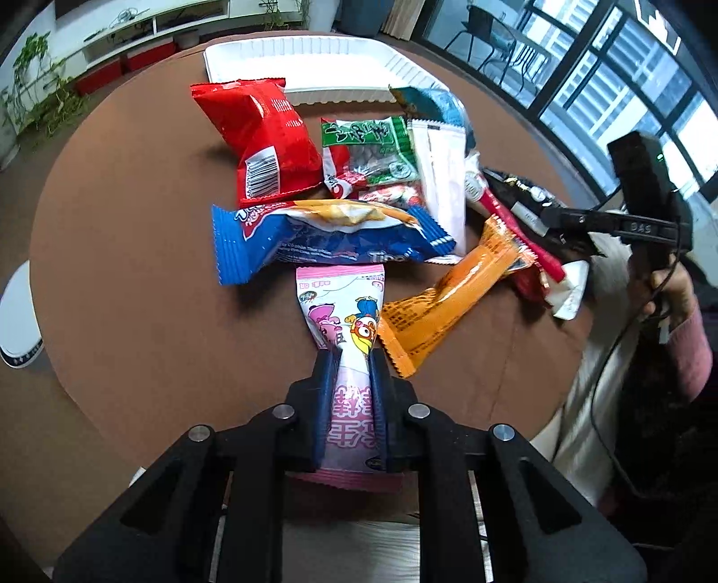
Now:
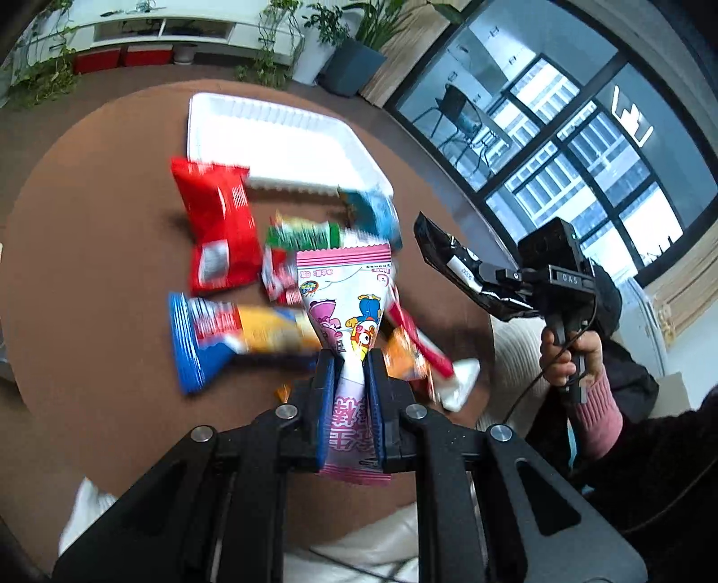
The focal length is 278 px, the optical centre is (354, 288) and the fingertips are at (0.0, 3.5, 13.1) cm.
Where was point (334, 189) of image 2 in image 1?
[387, 91]
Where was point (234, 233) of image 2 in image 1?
[280, 136]
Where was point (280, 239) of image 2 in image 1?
[337, 135]
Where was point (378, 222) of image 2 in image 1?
[444, 113]
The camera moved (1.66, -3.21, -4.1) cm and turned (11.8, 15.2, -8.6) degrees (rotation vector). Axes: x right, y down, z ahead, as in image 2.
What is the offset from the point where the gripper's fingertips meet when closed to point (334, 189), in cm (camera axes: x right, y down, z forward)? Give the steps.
In image 1: (387, 91)
Lens distortion: too large to triangulate
Depth by eye: about 32.3 cm
Right of the camera: about -2.4 cm
Down from the camera: about -12.0 cm
Offset = (right, down, depth) - fingertips = (-2.4, -12.0, 32.3) - (0.0, 3.5, 13.1) = (-2.4, -15.5, 19.2) cm
Would closing now pinch that exact spot? no
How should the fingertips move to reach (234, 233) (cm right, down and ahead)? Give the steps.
In image 1: (280, 136)
Lens distortion: too large to triangulate
Depth by eye: about 19.6 cm
Right of the camera: about -9.2 cm
Down from the camera: about -4.2 cm
Offset = (right, down, depth) - fingertips = (-9.2, -4.2, 19.6) - (0.0, 3.5, 13.1) = (-9.2, -7.7, 6.5) cm
Would closing now pinch that exact spot? no
